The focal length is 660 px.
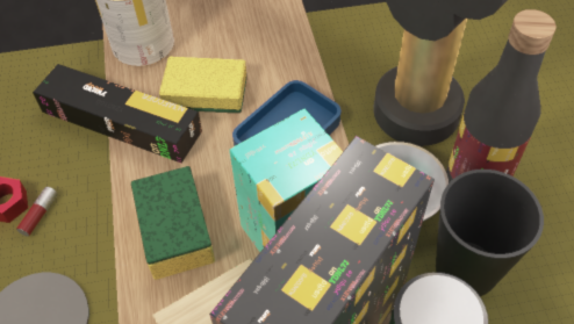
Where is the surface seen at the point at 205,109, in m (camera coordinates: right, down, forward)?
(-0.090, -0.058, 0.730)

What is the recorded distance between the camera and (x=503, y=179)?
0.558 metres

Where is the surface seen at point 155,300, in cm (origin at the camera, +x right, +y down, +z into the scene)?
(-11.9, 12.5, 61.1)

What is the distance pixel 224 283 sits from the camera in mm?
573

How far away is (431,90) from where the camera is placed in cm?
65.4

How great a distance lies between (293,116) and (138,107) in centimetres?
20.8

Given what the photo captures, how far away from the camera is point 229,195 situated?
0.672 meters

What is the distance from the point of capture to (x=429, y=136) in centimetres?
68.4

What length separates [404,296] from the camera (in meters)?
0.478

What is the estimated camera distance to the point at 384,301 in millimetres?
530

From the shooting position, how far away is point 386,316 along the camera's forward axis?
1.931 ft

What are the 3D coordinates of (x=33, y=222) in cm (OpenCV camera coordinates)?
(-24.5, 5.8, 64.8)

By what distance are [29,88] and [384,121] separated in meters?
0.404

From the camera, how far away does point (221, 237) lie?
646 mm
